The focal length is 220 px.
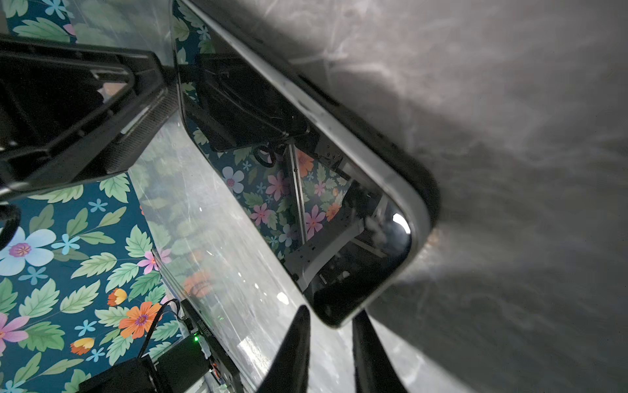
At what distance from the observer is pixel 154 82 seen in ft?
0.413

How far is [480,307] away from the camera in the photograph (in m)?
0.066

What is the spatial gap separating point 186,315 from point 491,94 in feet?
1.764

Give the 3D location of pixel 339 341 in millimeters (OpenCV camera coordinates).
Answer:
(6, 79, 122)

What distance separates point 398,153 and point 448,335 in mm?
61

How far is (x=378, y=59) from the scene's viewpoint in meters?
0.064

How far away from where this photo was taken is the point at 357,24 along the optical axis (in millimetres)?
65

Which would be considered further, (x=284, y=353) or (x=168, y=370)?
(x=168, y=370)

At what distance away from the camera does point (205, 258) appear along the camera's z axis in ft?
0.828

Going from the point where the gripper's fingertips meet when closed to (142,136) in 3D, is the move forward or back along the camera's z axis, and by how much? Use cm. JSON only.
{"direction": "forward", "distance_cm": 4.3}

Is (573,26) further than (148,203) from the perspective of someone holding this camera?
No

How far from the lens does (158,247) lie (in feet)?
1.577

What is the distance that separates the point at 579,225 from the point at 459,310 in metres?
0.039

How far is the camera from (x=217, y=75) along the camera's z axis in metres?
0.103

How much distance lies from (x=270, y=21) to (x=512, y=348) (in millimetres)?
131

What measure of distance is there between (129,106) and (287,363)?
0.486ft

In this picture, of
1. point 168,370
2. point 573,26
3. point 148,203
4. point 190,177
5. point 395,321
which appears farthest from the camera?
point 148,203

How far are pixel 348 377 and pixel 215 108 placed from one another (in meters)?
0.155

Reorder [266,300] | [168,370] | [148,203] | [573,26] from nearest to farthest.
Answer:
[573,26] < [266,300] < [168,370] < [148,203]

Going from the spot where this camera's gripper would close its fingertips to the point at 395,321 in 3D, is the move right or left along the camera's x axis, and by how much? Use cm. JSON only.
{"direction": "right", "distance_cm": 2.9}

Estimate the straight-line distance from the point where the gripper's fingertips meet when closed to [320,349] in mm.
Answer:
62

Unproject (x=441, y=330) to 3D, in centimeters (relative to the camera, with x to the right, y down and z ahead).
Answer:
(3.9, 4.6, 7.7)

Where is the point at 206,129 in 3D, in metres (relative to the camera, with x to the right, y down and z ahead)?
(-0.062, -0.029, 0.111)

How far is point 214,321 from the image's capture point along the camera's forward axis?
32.7 centimetres

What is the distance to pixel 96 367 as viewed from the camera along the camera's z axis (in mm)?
522

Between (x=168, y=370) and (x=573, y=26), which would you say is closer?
(x=573, y=26)

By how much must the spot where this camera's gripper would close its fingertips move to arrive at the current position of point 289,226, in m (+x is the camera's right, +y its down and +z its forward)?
(-0.016, -0.035, 0.006)
